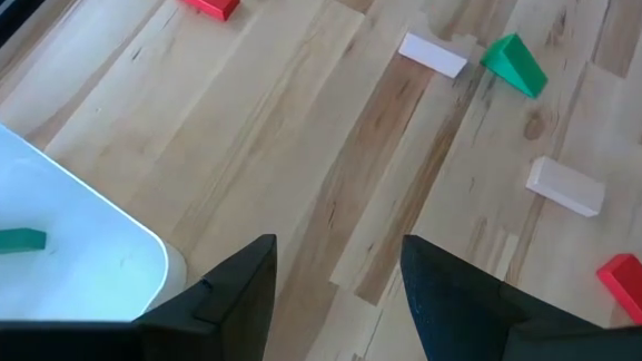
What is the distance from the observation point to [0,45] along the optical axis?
323 millimetres

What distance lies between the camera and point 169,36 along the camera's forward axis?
343 mm

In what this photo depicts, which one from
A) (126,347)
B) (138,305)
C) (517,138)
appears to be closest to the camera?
(126,347)

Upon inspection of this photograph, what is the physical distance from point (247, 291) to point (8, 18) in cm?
40.6

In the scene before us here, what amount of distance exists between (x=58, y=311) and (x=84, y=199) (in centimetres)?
8.8

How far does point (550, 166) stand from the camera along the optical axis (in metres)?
0.326

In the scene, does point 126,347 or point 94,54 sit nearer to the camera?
point 126,347

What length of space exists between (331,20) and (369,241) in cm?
22.2

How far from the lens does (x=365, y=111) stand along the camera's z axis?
13.41 inches

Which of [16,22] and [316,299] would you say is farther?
[16,22]

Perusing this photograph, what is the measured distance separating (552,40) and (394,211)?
257mm

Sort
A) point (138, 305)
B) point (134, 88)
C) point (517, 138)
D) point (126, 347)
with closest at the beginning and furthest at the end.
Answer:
1. point (126, 347)
2. point (138, 305)
3. point (134, 88)
4. point (517, 138)

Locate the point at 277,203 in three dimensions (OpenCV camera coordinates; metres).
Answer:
(-0.037, 0.020, 0.308)

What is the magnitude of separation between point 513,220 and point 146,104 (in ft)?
1.134

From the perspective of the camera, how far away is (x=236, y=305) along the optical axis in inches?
2.47

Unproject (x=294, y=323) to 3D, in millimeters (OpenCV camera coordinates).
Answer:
(-21, 114, 282)

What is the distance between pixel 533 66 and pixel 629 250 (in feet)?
0.623

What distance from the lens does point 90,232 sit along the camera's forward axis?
0.283 metres

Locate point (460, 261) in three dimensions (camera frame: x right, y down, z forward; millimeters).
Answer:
(34, 20, 87)

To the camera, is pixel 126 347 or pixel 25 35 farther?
pixel 25 35

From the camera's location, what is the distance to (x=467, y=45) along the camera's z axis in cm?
37.2

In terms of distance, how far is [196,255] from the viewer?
0.290 m

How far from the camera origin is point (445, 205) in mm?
322
